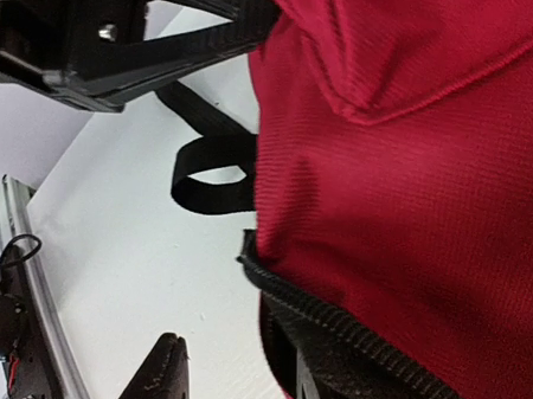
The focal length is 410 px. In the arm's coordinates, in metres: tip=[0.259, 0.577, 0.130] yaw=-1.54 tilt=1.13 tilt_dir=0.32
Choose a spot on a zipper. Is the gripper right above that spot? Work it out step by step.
Zipper: pixel (339, 322)
Going straight down, the gripper lands at: (380, 357)
Gap right in the picture: about 0.027 m, ignoring height (the point only appears left of the landing spot because of the viewpoint)
Gap up in the picture: about 0.002 m
Picture right, in the arm's axes = (cos(yaw), sin(yaw)) = (cos(-1.54), sin(-1.54)) = (0.031, -1.000)
Picture up, in the arm's axes = (-sin(yaw), cos(yaw)) = (1.000, 0.031)
Move = gap right * picture right + gap up * picture up = 0.027 * (0.031, -1.000) + 0.002 * (1.000, 0.031) = (0.003, -0.027) m
New position = tip + move = (0.259, 0.577) + (0.003, -0.027) = (0.262, 0.550) m
Length of the move = sqrt(0.003^2 + (-0.027)^2) = 0.027 m
Lined up (within 0.02 m)? 0.027 >= 0.02, so no
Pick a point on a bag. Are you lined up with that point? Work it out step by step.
Bag: pixel (417, 195)
Going straight down, the gripper lands at: (380, 357)
Gap right in the picture: about 0.047 m
Gap up in the picture: about 0.024 m
Picture right, in the arm's axes = (cos(yaw), sin(yaw)) = (cos(-1.54), sin(-1.54)) = (0.031, -1.000)
Picture up, in the arm's axes = (-sin(yaw), cos(yaw)) = (1.000, 0.031)
Move = gap right * picture right + gap up * picture up = 0.047 * (0.031, -1.000) + 0.024 * (1.000, 0.031) = (0.025, -0.046) m
New position = tip + move = (0.259, 0.577) + (0.025, -0.046) = (0.284, 0.531) m
Length of the move = sqrt(0.025^2 + (-0.046)^2) = 0.052 m
Lined up (within 0.02 m)? 0.052 >= 0.02, so no
